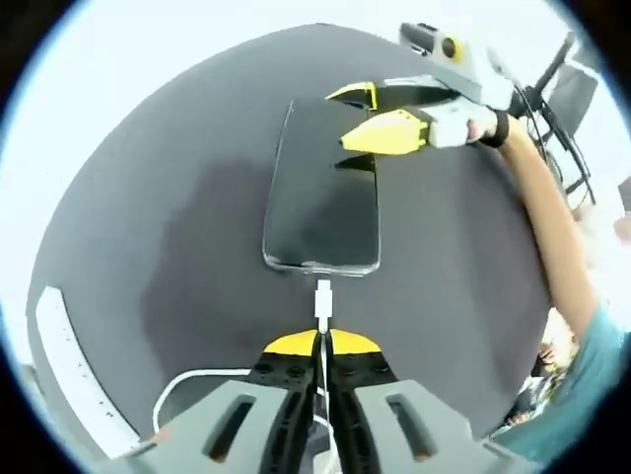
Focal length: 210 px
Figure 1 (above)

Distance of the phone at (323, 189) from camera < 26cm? Yes
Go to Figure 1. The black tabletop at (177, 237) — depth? ~13.5cm
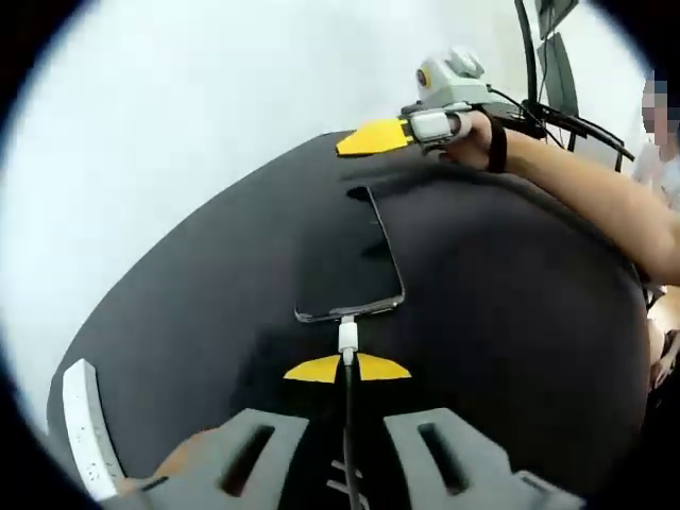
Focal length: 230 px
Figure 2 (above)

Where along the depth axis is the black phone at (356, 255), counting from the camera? ~18.6cm
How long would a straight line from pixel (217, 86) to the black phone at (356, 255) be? ~44.8cm
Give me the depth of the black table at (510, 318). ~11.4cm
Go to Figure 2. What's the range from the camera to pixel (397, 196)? ~24.8cm
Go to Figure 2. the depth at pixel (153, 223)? ~30.7cm
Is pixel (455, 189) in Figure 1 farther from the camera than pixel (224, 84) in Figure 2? No
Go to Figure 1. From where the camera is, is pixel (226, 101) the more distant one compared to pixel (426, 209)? Yes
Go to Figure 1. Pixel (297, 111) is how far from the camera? ~18.1cm
